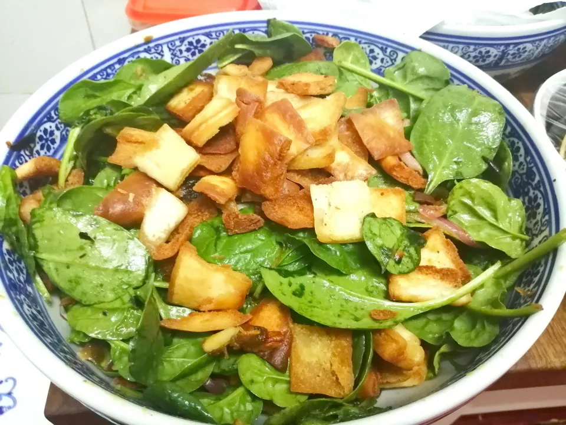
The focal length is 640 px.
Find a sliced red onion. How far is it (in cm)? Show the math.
Position in the image: (449, 229)
Endpoints: (417, 213), (481, 245)
Apparent span = √((481 - 417)² + (245 - 213)²) = 72 px
Actual span ≈ 3.3 cm
Depth = focal length · actual span / apparent span = 640 · 3.3 / 72 = 29.3 cm
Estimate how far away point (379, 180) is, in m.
0.311
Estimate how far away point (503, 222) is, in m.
0.290
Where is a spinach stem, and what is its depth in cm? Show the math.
Position in the image: (378, 78)
Endpoints: (338, 63), (425, 97)
Apparent span = √((425 - 338)² + (97 - 63)²) = 93 px
Actual span ≈ 5.1 cm
Depth = focal length · actual span / apparent span = 640 · 5.1 / 93 = 35.1 cm
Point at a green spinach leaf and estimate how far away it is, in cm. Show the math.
Position in the image: (351, 301)
Endpoints: (272, 293), (487, 278)
Apparent span = √((487 - 272)² + (293 - 278)²) = 216 px
Actual span ≈ 9.0 cm
Depth = focal length · actual span / apparent span = 640 · 9.0 / 216 = 26.7 cm
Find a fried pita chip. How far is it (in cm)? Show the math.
Position in the image: (207, 320)
Endpoints: (161, 325), (250, 317)
Apparent span = √((250 - 161)² + (325 - 317)²) = 89 px
Actual span ≈ 3.7 cm
Depth = focal length · actual span / apparent span = 640 · 3.7 / 89 = 26.6 cm
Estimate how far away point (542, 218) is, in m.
0.289
